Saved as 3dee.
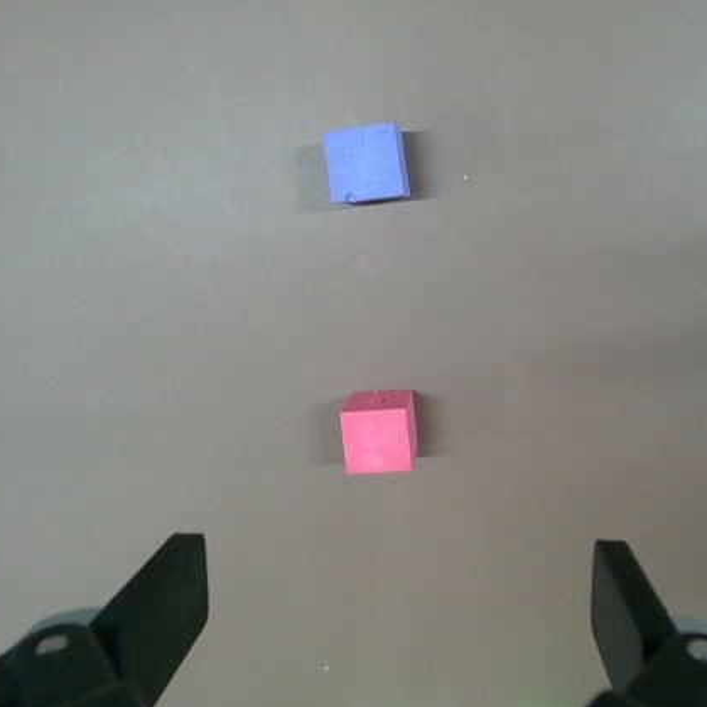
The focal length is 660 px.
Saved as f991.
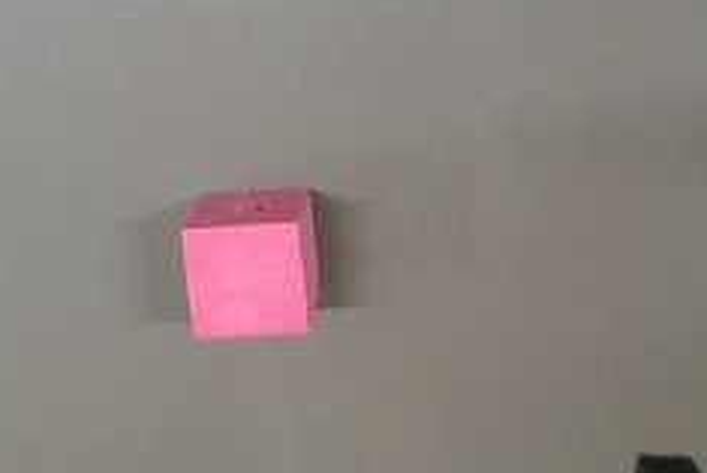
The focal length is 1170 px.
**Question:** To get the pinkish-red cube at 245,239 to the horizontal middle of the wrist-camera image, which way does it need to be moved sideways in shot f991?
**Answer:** right

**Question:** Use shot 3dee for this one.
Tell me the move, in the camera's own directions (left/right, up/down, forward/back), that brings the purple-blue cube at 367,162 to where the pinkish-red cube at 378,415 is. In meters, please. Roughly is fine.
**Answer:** right: 0.01 m, down: 0.21 m and forward: 0.04 m

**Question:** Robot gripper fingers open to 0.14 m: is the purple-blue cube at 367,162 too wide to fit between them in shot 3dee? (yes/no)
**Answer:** no

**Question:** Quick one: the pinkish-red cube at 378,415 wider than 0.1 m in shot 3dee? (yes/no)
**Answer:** no

